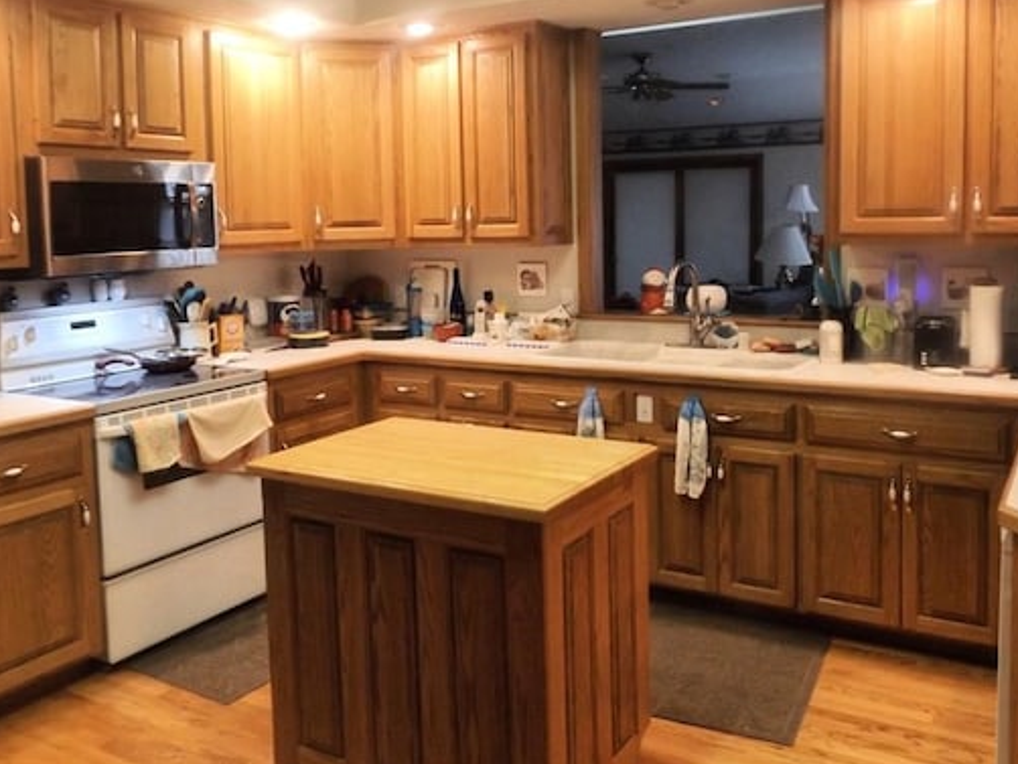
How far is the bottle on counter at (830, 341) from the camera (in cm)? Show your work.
Edge pixels: (830, 319), (830, 362)
Actual span ~ 15.5 cm
Span in the image = 362 - 319 = 43 px
Focal length ~ 940 px
Distance = focal length * actual span / span in the image = 940 * 15.5 / 43 = 338.8 cm
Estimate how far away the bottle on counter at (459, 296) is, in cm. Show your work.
Edge pixels: (457, 266), (463, 334)
Actual span ~ 32.7 cm
Span in the image = sqrt((463 - 457)**2 + (334 - 266)**2) = 68 px
Distance = focal length * actual span / span in the image = 940 * 32.7 / 68 = 452.0 cm
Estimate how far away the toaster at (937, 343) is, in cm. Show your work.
Edge pixels: (933, 314), (933, 367)
Actual span ~ 18.4 cm
Span in the image = 367 - 314 = 53 px
Distance = focal length * actual span / span in the image = 940 * 18.4 / 53 = 326.3 cm
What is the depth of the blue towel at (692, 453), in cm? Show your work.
Edge pixels: (694, 396), (691, 499)
Actual span ~ 36.0 cm
Span in the image = sqrt((694 - 691)**2 + (499 - 396)**2) = 103 px
Distance = focal length * actual span / span in the image = 940 * 36.0 / 103 = 328.5 cm
